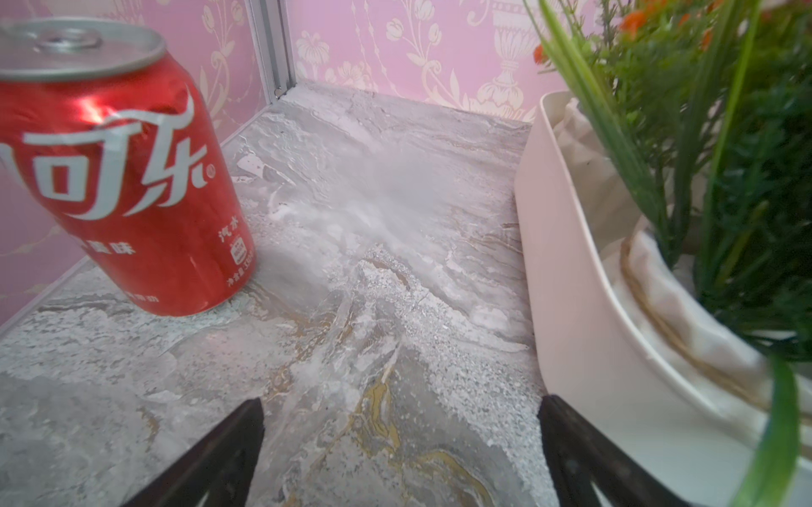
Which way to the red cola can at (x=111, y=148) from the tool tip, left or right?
left
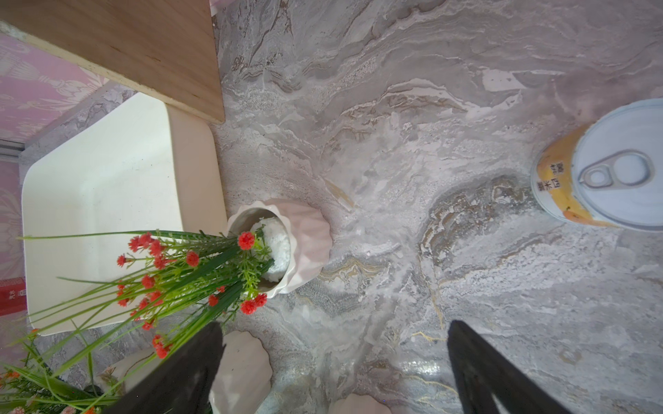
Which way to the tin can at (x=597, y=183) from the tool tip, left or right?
right
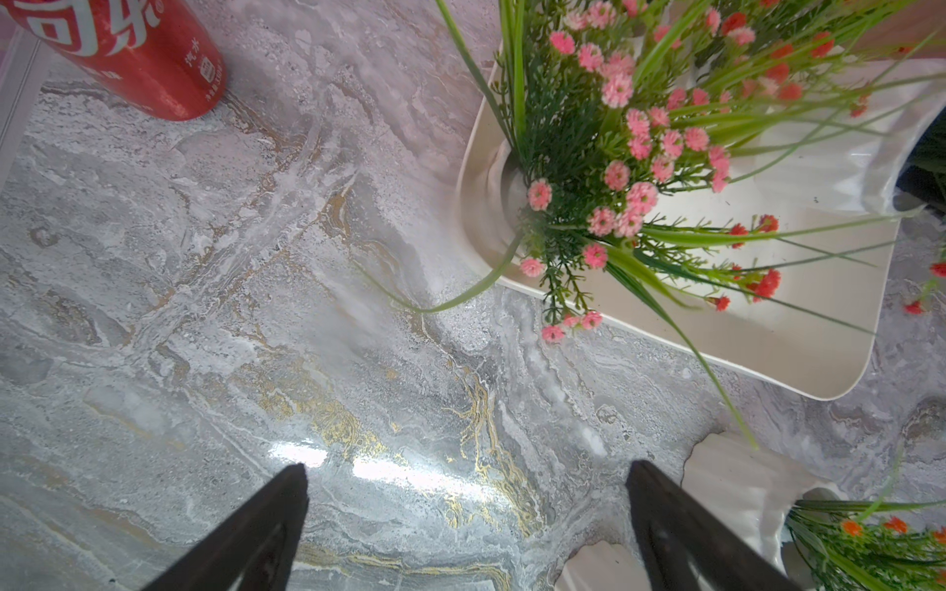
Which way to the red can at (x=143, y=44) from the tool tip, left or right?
left
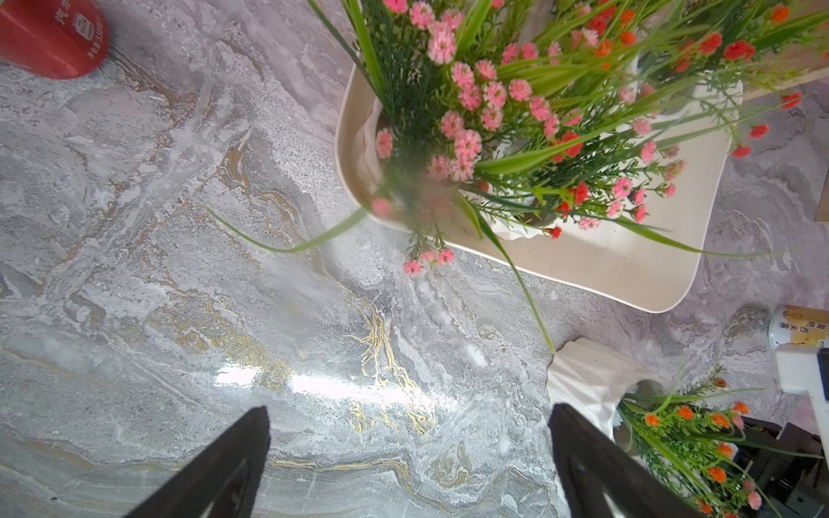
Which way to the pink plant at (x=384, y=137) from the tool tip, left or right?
left
